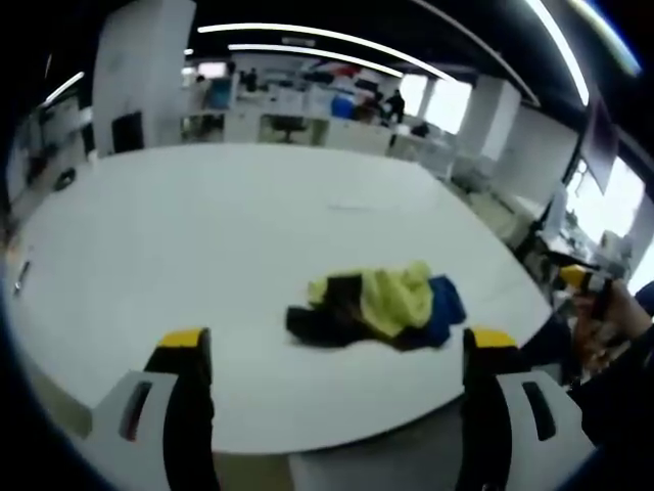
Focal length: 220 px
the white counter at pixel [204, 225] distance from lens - 47.6 cm
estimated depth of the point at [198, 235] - 44.6 cm
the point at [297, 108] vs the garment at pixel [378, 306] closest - The garment at pixel [378, 306]
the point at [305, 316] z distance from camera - 33.5 cm
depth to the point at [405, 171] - 111.8 cm
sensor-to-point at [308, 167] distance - 86.2 cm
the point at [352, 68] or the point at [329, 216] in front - The point at [329, 216]
